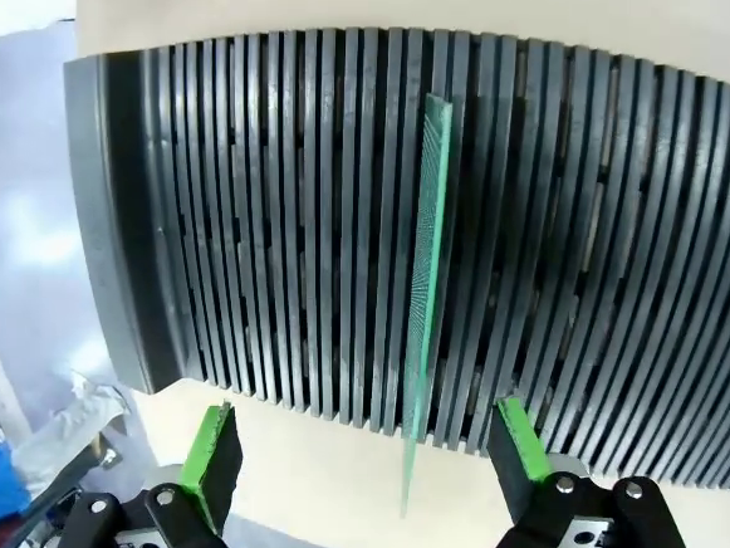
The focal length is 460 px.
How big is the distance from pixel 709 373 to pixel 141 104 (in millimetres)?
270

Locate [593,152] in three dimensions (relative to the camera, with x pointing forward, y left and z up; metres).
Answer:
(0.136, -0.076, 0.041)

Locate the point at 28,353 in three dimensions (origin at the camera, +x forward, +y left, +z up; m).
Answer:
(2.078, 1.930, -0.444)

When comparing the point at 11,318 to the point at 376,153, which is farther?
the point at 11,318

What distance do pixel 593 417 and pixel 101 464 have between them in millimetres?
2848

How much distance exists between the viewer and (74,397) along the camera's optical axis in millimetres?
2016

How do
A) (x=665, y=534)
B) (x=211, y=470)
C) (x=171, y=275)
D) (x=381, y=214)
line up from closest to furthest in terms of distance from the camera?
(x=665, y=534)
(x=211, y=470)
(x=381, y=214)
(x=171, y=275)

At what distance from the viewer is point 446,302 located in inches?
6.99

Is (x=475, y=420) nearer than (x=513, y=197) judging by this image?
No

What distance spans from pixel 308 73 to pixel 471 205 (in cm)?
7.7

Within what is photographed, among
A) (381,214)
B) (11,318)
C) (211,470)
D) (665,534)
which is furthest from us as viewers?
(11,318)

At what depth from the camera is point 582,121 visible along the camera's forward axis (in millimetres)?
133

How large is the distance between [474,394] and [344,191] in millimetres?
102

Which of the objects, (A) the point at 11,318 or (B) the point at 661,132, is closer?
(B) the point at 661,132

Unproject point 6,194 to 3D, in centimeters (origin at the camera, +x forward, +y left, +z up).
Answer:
(166.6, 170.1, 39.0)

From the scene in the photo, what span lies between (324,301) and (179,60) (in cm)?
12.2

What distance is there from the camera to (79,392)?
1.948 m

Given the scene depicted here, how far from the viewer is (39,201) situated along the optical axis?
158.5cm

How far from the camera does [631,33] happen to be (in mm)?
132

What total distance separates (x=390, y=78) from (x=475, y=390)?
131 mm

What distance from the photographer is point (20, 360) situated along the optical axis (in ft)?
7.051

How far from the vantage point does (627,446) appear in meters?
0.171

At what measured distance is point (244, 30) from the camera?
179 millimetres
